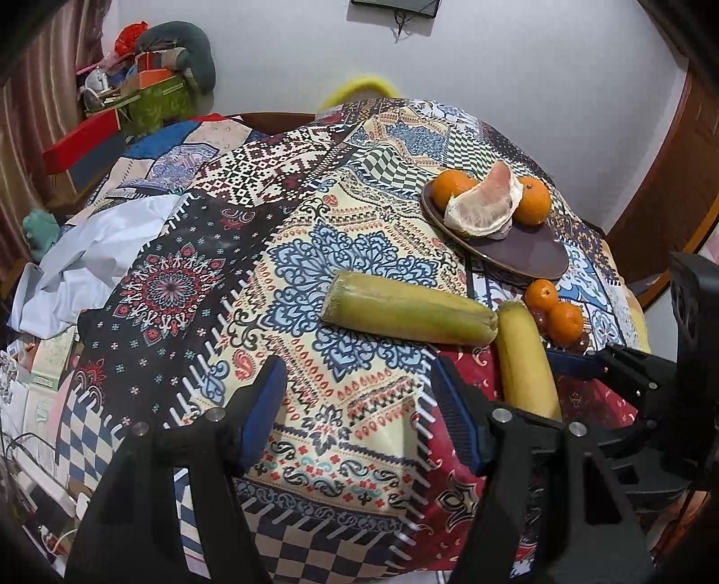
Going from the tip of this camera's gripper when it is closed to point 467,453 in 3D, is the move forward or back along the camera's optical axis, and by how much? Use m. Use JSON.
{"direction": "back", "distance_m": 0.062}

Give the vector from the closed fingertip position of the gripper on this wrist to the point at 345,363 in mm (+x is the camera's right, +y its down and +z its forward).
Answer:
(-8, 6, 21)

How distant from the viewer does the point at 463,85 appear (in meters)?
1.079

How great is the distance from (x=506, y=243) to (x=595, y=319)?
13.8cm

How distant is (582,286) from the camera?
251 mm

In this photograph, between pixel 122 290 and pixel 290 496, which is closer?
pixel 290 496

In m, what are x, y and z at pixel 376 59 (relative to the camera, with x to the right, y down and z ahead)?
(0.082, -1.143, 1.018)

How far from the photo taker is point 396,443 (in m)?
0.126

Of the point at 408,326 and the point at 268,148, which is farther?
the point at 268,148

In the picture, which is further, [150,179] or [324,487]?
[150,179]

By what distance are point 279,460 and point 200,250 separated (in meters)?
0.193

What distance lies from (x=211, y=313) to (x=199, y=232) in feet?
0.389

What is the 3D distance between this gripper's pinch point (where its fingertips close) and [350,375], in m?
0.022

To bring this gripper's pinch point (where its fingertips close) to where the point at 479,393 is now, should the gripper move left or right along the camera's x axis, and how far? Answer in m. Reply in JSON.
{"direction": "right", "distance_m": 0.042}

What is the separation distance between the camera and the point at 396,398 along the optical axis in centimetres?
14.7

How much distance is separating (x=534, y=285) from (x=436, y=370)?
16.9cm

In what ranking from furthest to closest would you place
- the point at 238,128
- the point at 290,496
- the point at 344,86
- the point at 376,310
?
the point at 344,86 > the point at 238,128 > the point at 376,310 > the point at 290,496

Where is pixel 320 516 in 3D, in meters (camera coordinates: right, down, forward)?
(-0.021, 0.116, 0.105)

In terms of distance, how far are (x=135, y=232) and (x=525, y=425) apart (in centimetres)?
54.7

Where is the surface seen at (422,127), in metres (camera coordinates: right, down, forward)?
(0.127, -0.332, 0.484)

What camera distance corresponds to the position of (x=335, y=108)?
675 mm

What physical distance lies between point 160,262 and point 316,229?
149mm

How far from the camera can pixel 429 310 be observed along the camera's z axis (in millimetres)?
163

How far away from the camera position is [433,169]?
1.311ft

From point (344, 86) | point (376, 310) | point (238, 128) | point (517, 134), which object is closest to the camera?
point (376, 310)

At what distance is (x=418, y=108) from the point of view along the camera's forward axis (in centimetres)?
50.9

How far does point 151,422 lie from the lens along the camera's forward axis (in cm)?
11.2
